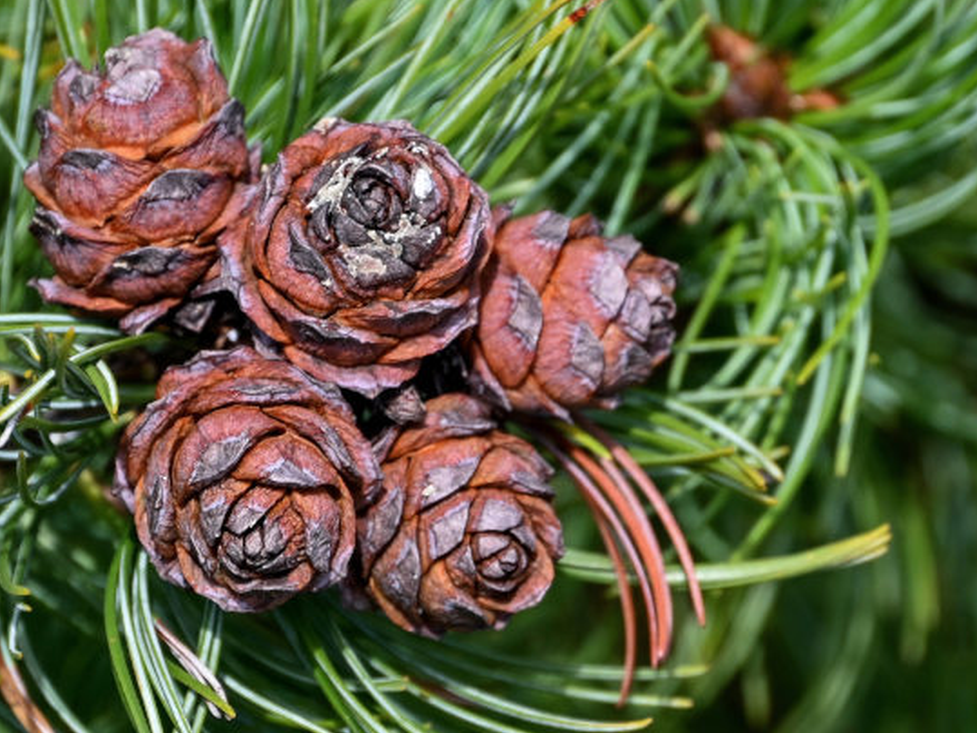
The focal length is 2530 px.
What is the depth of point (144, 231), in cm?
31.6
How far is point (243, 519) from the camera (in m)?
0.303
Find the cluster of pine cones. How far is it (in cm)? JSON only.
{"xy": [332, 343], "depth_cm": 31.3}
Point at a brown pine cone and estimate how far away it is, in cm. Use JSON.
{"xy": [138, 178], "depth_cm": 31.4}
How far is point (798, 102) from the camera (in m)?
0.384
